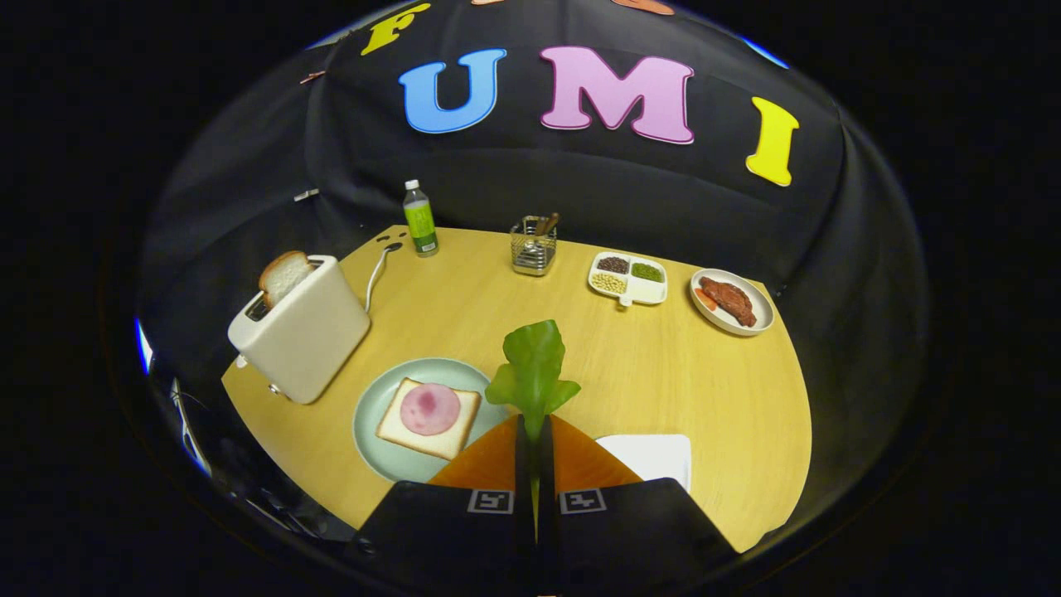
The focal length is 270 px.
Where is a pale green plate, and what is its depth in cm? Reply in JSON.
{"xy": [375, 408], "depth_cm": 28.7}
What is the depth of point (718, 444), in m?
0.26
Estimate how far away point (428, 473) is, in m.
0.23
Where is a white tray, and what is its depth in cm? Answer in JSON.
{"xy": [655, 454], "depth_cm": 25.8}
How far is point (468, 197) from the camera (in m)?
0.71
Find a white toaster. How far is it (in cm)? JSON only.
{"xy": [307, 336], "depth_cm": 27.3}
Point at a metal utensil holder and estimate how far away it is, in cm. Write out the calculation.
Location: (532, 245)
Edge pixels: (511, 245), (555, 245)
Size in the image = 555 - 511 = 44 px
Actual size: about 9.3 cm
Distance = focal length * actual size / size in the image = 270 * 9.3 / 44 = 57.1 cm
